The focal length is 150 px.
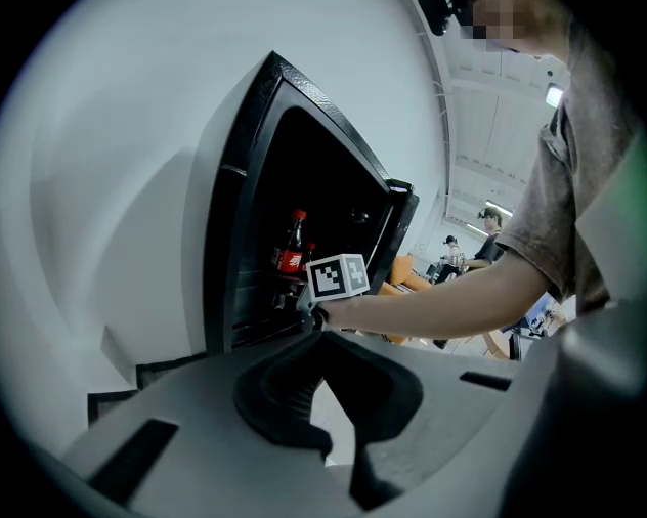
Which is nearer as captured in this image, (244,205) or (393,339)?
(244,205)

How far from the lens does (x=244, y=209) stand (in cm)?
11.9

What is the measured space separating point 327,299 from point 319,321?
68mm

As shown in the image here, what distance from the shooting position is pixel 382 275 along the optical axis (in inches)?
15.61

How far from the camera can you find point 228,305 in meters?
0.146

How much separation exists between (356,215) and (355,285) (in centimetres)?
21.0

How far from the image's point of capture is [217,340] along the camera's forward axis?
0.153 metres

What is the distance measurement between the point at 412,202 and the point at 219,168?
0.386m

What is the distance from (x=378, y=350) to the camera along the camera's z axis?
71 millimetres

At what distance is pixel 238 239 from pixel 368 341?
0.426 feet

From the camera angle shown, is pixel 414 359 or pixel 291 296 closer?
pixel 414 359

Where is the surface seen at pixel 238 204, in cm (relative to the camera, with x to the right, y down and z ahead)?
(-7.0, -4.5, 11.3)

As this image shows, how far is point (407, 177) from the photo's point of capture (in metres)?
1.324

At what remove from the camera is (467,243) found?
12.774 feet

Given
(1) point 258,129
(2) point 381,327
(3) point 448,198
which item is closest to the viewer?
(1) point 258,129

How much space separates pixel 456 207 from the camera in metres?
3.896

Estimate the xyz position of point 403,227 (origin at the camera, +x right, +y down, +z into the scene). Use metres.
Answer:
(0.200, -0.078, 0.356)

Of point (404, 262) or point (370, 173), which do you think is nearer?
point (370, 173)

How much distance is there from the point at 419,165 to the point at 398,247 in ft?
5.570

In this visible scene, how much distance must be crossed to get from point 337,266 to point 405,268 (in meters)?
2.017

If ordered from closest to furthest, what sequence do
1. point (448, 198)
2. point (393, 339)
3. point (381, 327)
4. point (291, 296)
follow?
1. point (381, 327)
2. point (291, 296)
3. point (393, 339)
4. point (448, 198)

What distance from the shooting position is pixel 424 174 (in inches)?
64.74

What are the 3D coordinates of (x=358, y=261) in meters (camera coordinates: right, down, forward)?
(0.060, 0.004, 0.260)
